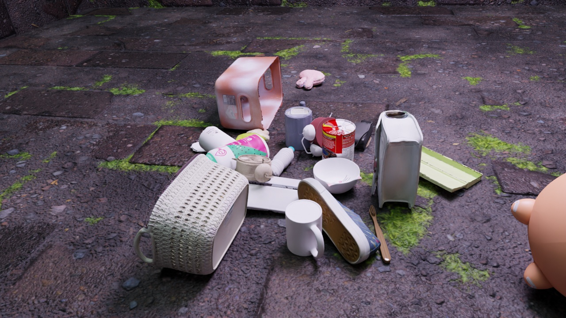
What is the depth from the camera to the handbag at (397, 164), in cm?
93.5
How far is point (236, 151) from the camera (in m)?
1.030
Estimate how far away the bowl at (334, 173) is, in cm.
100.8
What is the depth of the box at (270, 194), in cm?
97.3
